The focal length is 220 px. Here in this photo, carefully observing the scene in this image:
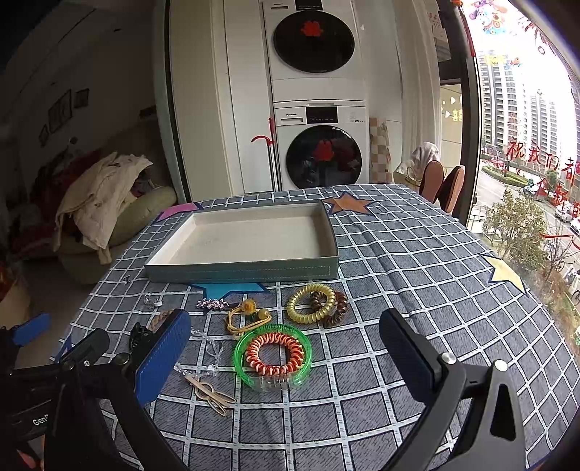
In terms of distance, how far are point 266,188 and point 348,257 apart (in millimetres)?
1275

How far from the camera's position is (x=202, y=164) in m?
1.119

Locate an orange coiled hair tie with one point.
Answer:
(274, 354)

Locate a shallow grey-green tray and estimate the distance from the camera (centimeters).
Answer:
[243,270], 28.9 centimeters

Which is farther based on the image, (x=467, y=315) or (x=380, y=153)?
(x=380, y=153)

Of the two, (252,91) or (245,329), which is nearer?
(245,329)

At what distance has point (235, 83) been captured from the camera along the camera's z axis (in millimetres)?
1118

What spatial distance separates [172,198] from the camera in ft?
3.866

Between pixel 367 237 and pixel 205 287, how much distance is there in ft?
0.907

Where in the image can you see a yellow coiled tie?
(311, 303)

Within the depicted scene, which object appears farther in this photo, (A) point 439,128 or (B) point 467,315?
(A) point 439,128

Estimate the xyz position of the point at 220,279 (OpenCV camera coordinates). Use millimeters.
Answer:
(-88, 44, 301)

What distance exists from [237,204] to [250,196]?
5.1cm

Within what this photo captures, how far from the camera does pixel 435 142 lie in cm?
95.3

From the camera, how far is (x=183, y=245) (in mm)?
412

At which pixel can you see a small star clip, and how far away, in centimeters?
(212,303), 26.3 centimeters

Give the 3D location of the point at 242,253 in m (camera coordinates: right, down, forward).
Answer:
(-0.068, 0.010, 0.362)

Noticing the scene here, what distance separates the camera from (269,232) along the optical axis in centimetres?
41.7

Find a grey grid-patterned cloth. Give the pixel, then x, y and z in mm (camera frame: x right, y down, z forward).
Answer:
(398,253), at (182, 10, 321)

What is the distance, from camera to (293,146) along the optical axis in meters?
1.308

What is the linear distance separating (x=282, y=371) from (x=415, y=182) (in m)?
1.145

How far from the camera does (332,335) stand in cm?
21.6
